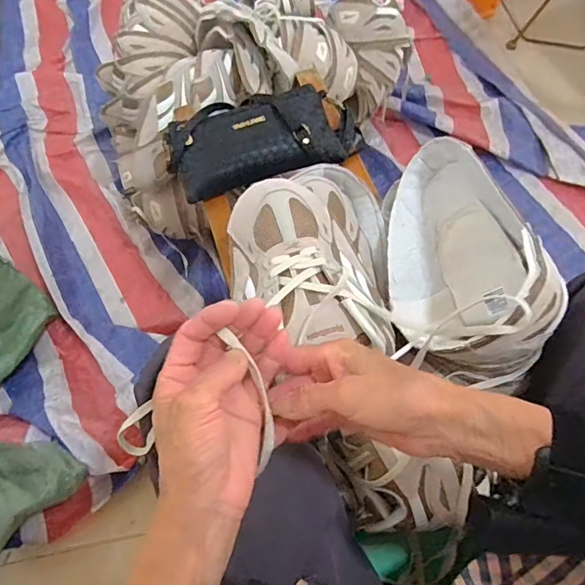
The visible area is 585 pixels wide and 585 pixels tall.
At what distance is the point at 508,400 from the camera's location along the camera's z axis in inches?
10.99

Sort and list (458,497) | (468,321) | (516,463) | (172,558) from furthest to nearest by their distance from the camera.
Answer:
(468,321)
(458,497)
(516,463)
(172,558)

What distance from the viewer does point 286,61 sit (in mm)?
705

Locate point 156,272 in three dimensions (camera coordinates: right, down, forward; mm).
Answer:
(-267, -38, 910)

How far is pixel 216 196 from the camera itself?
60.7cm

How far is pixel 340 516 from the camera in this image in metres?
0.430

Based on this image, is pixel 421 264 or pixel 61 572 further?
pixel 61 572

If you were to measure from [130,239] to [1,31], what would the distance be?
76.2 cm

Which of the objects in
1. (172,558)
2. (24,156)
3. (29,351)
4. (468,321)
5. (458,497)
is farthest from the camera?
(24,156)

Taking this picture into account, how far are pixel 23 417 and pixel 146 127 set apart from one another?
19.98 inches

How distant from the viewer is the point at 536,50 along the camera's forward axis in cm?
115.5

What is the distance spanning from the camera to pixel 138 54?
0.757 m

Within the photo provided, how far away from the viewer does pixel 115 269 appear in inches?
37.02

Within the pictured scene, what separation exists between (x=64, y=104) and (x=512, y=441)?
3.771ft

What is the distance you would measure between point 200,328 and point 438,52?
1125mm

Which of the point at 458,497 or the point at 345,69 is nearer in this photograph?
the point at 458,497

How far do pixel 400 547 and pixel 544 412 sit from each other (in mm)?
292

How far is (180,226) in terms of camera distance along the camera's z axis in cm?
84.6

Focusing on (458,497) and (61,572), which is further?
(61,572)

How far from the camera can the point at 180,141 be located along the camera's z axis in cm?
59.9

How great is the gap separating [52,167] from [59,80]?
0.224m

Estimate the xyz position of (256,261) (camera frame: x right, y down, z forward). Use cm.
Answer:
(-3.6, -3.0, 46.7)

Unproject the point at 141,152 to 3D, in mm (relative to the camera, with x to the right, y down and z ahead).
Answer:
(-240, -223, 740)
